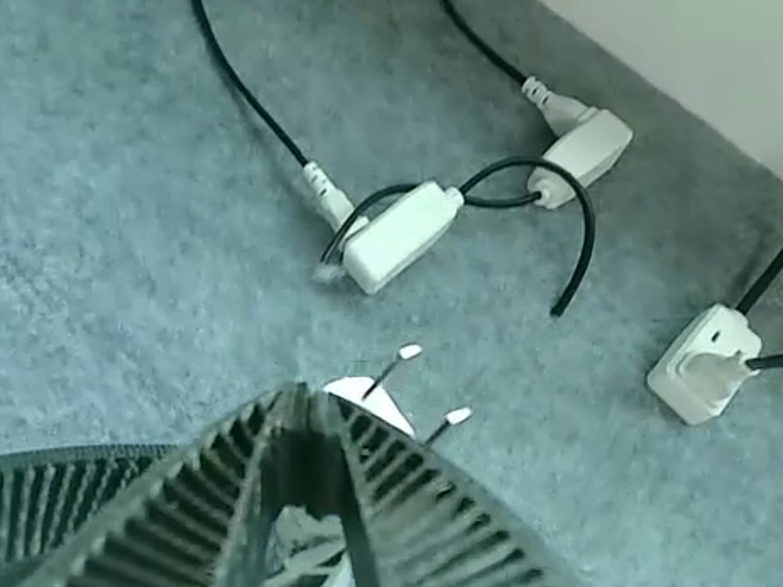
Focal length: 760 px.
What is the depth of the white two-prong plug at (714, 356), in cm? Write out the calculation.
Physical size ~ 4.8 cm
Edges: (672, 408), (745, 320)
Size in the image = sqrt((745 - 672)**2 + (408 - 320)**2) = 114 px
Depth = focal length * physical size / size in the image = 760 * 4.8 / 114 = 32.0 cm
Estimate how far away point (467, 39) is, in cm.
39.2
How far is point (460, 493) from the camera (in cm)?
10.0
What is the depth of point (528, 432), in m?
0.313
